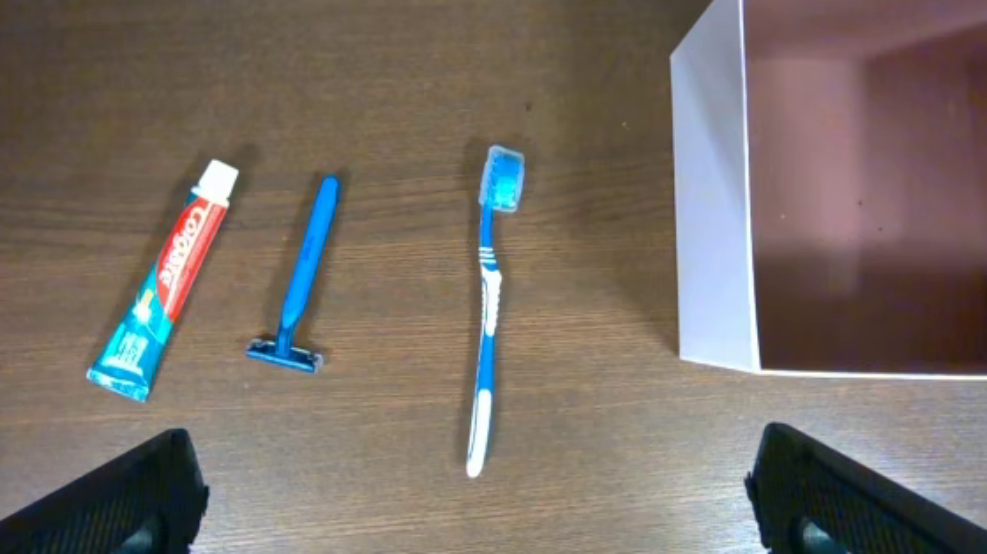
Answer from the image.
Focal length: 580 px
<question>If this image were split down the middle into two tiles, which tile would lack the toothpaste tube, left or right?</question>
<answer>right</answer>
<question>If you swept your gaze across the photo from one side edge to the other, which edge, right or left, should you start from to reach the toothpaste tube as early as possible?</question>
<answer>left</answer>
